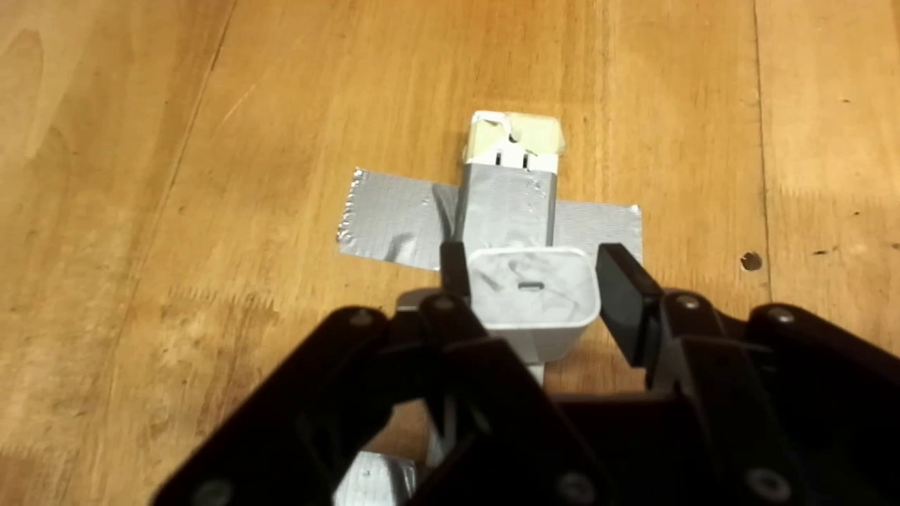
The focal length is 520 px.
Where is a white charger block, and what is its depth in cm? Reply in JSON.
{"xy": [536, 290], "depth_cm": 16.0}
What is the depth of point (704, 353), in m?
0.10
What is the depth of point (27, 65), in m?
0.30
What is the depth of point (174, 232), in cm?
26.5
